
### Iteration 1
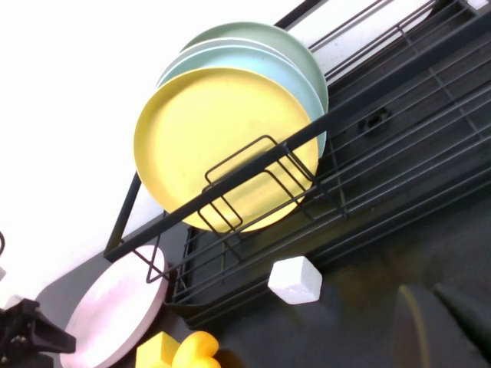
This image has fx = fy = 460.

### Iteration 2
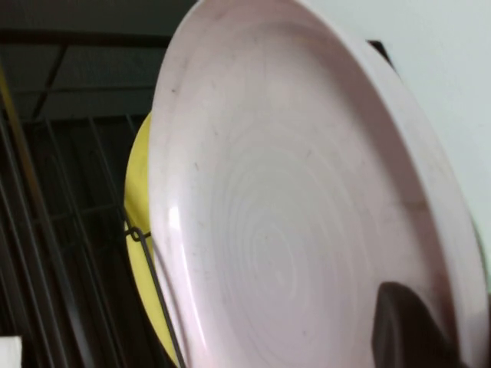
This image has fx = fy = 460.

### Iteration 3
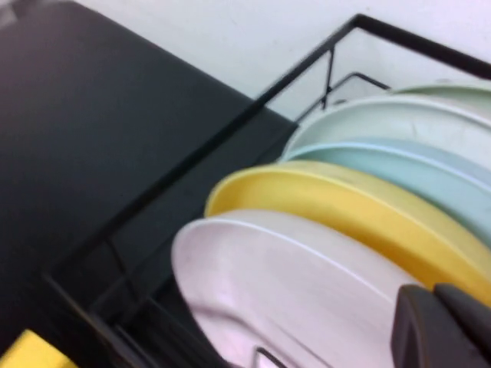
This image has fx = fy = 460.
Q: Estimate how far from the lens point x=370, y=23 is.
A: 37.3 cm
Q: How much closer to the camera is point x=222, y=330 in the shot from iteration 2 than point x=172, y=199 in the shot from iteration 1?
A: 29.0 cm
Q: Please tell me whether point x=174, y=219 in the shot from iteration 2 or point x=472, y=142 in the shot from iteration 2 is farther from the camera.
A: point x=472, y=142 in the shot from iteration 2
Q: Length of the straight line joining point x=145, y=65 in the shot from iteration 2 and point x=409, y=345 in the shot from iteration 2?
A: 35.7 cm
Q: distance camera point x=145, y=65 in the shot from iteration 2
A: 39.6 cm
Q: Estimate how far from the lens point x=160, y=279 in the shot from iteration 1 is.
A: 59.8 cm
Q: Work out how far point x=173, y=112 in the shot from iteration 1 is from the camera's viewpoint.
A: 47.4 cm
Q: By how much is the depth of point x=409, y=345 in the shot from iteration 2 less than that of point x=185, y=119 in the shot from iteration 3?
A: 39.2 cm
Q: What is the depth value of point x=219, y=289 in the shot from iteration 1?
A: 50.2 cm
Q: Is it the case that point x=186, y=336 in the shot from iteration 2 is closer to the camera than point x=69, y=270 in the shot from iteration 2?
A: yep
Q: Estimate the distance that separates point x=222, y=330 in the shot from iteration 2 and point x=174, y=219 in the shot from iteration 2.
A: 6.3 cm
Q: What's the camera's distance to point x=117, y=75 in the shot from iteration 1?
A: 67.4 cm
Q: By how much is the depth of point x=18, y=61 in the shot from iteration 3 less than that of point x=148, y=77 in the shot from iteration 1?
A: 13.6 cm
